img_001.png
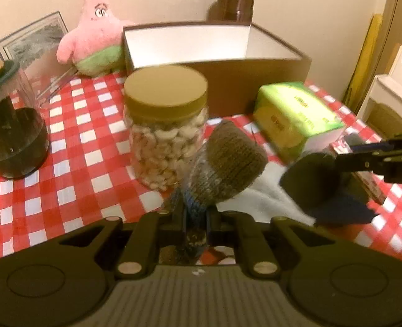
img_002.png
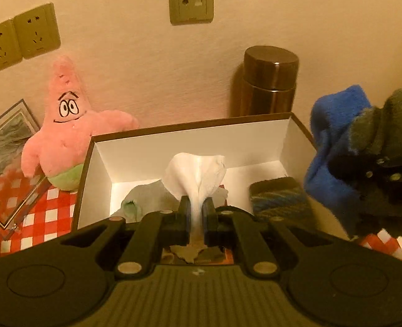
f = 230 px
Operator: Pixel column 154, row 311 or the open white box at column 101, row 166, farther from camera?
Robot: open white box at column 101, row 166
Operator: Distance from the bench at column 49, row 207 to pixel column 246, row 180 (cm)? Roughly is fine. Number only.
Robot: 39
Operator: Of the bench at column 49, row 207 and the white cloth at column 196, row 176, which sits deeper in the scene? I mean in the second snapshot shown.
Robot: bench
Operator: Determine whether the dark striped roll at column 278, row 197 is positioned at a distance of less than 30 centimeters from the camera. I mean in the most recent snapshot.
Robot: Nope
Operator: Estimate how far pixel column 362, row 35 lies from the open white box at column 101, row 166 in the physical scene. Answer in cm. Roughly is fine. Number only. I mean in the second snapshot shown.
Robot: 81
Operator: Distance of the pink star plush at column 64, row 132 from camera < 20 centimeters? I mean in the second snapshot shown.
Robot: Nope
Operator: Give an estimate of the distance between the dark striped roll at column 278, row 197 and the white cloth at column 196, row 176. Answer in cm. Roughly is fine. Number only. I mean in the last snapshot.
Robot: 25
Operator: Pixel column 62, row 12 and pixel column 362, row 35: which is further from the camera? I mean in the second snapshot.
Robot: pixel column 362, row 35
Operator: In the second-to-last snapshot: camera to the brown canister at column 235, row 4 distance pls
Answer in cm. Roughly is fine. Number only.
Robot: 54
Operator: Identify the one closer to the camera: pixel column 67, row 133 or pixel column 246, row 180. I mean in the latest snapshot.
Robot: pixel column 67, row 133
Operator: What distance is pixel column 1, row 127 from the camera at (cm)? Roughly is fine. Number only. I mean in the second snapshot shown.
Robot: 30
